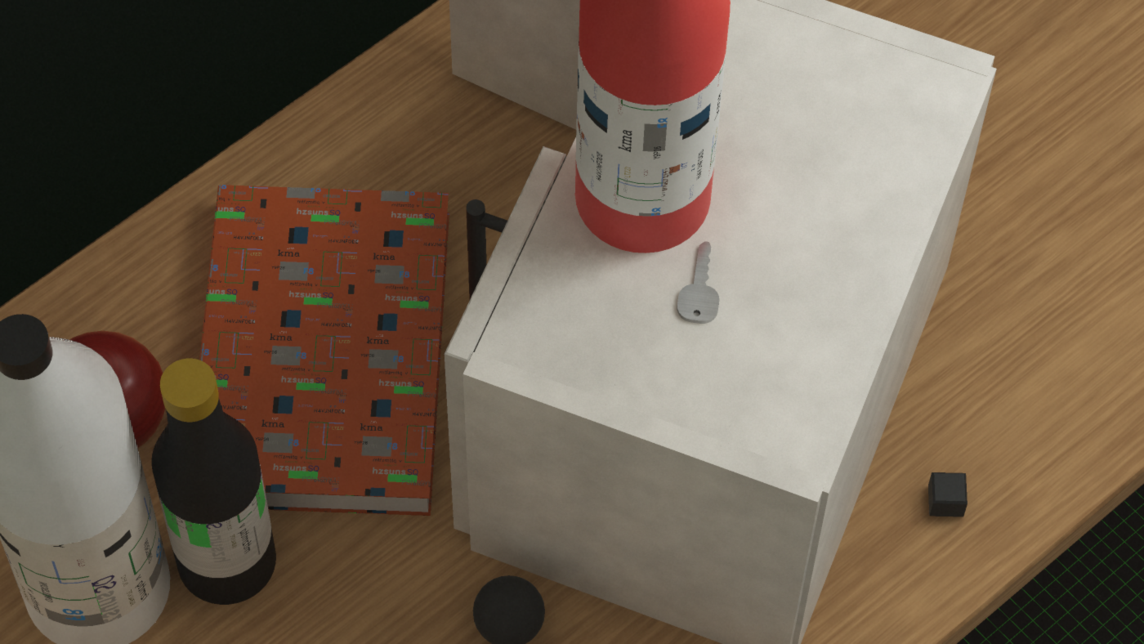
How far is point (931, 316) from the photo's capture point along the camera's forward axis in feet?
6.18

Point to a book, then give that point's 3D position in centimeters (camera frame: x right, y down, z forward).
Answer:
[331, 340], at (-14.9, 1.1, 184.2)

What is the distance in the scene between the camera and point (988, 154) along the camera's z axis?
1.94m

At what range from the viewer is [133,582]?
5.615 feet

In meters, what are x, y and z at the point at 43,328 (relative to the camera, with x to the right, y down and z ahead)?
(-0.271, 0.003, 1.519)

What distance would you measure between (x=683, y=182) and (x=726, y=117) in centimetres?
11.1

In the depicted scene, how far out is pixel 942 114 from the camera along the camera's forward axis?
5.527 feet

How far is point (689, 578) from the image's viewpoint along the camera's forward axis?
5.618ft

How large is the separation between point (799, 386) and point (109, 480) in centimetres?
37.6

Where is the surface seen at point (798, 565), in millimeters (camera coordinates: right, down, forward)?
(126, 135, 1642)

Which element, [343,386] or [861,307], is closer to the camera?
[861,307]

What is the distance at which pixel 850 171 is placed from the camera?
166.6 cm

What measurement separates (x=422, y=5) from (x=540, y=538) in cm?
91.2

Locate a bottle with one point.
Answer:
(211, 490)

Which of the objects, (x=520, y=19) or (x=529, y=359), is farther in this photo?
(x=520, y=19)

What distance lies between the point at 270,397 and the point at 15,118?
521 mm

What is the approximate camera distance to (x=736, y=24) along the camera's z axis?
5.618 feet

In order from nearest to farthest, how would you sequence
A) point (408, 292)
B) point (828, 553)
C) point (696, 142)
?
point (696, 142)
point (828, 553)
point (408, 292)

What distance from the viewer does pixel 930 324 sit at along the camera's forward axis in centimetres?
188.1
